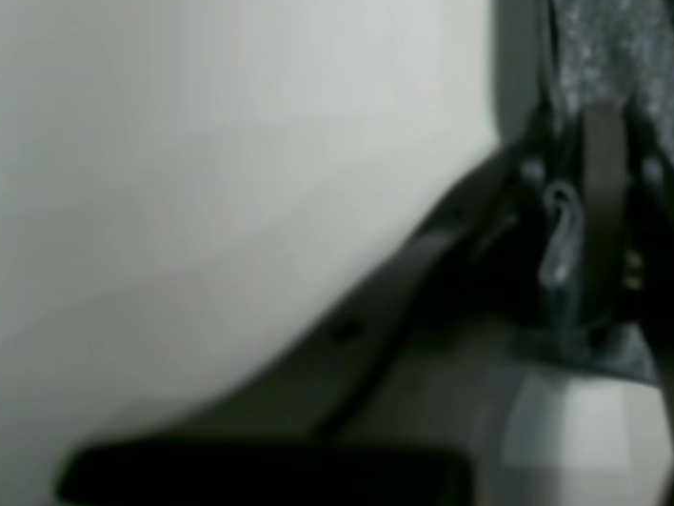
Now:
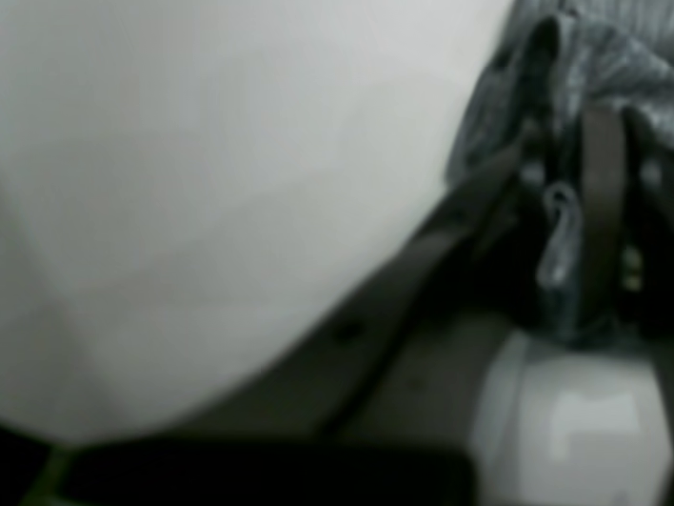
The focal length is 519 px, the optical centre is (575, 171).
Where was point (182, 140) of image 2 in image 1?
out of view
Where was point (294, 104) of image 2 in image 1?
[11, 40]
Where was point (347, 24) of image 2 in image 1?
out of view
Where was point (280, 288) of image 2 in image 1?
out of view
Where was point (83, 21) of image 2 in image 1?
out of view
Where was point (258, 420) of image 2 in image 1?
on the gripper
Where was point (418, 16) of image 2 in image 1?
out of view
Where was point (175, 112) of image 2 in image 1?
out of view
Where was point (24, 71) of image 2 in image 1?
out of view
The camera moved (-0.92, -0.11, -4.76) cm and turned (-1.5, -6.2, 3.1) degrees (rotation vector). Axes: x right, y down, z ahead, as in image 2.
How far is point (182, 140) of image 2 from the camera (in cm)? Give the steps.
In image 1: out of view, so can't triangulate
Depth by eye: about 13.8 cm
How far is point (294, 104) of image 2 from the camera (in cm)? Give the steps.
In image 1: (11, 40)
Lens distortion: too large to triangulate
Depth by eye: about 14.2 cm
